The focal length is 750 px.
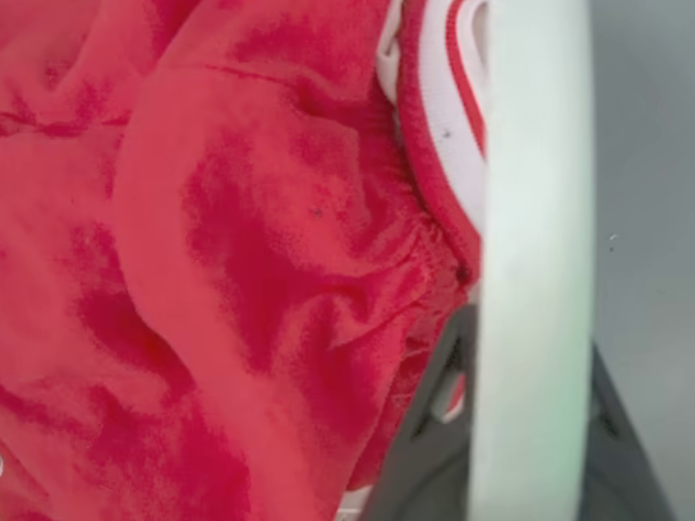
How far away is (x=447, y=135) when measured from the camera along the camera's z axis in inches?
6.86

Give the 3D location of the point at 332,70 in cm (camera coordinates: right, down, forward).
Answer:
(-0.3, -4.6, 18.8)

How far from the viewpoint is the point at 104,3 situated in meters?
0.207

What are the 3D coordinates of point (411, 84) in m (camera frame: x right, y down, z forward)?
(0.016, -0.043, 0.185)

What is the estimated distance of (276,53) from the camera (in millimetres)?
183

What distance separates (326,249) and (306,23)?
5.4 cm

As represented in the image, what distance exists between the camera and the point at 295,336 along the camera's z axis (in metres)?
0.180

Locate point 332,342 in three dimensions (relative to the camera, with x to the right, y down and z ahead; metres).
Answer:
(-0.003, 0.019, 0.185)

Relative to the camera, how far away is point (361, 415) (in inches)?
7.44

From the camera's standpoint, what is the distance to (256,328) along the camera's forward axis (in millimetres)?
178

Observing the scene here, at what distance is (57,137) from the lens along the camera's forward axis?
0.209 meters

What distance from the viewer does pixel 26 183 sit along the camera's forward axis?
20.5 centimetres

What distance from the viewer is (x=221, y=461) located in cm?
20.5
